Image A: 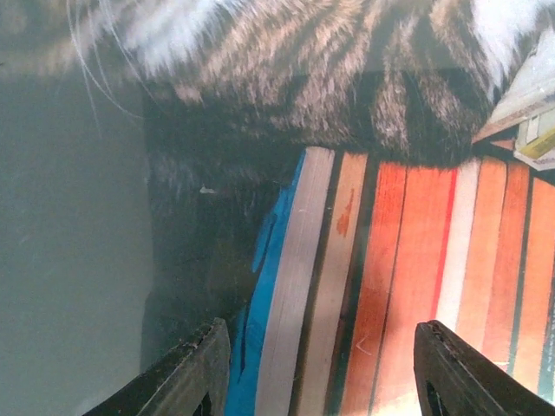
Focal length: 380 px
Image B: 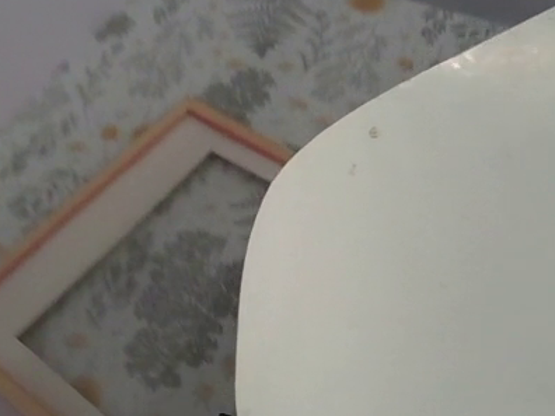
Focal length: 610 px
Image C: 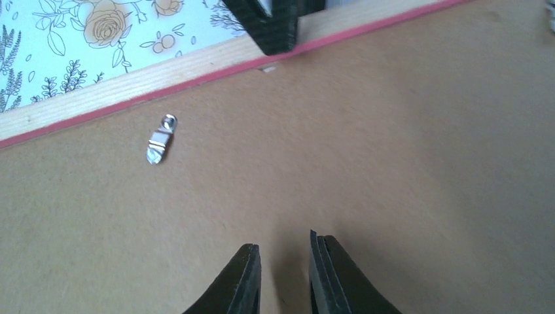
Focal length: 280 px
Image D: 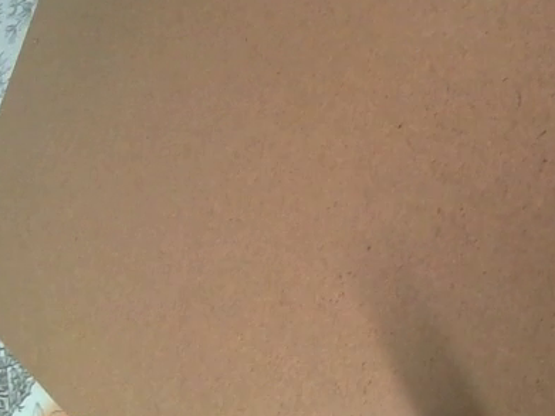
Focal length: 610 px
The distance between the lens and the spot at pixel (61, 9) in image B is 66 cm.
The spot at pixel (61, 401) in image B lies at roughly 46 cm from the camera.
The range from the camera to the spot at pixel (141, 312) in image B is 51 cm.
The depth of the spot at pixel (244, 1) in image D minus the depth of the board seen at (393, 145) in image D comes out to 5 cm.
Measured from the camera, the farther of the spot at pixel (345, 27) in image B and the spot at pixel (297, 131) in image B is the spot at pixel (345, 27) in image B.
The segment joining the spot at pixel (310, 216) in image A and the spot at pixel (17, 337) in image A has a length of 8 cm.
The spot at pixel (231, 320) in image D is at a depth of 17 cm.
